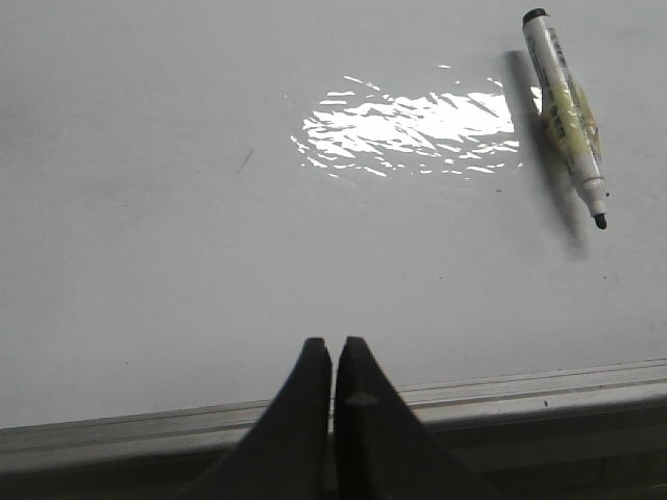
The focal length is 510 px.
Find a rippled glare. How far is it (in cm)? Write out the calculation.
Location: (378, 132)
Endpoints: (302, 126), (513, 126)
Size in the image = 513 - 302 = 211 px
Physical size ~ 12.6 cm
Depth = focal length * physical size / size in the image = 510 * 12.6 / 211 = 30.5 cm
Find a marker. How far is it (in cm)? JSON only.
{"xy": [568, 119], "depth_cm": 28.2}
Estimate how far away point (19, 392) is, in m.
0.239
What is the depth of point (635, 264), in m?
0.285
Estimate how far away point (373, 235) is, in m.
0.287
